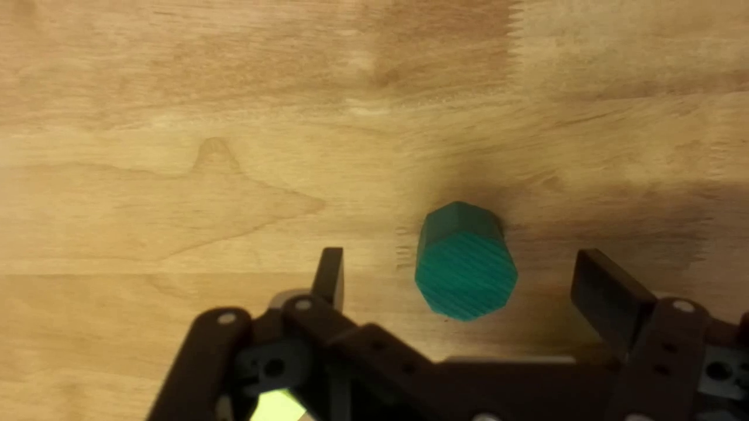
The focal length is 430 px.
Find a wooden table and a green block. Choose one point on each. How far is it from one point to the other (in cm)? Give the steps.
Wooden table: at (176, 117), depth: about 20.2 cm
Green block: at (466, 277), depth: about 16.6 cm
Difference in the image plane: about 14.6 cm
Depth difference = 20.2 - 16.6 = 3.6 cm
Straight-line distance = sqrt(difference in the image plane^2 + depth difference^2) = sqrt(14.6^2 + 3.6^2) = 15.0 cm
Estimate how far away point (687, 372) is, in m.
0.08
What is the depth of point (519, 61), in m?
0.17
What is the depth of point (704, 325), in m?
0.11
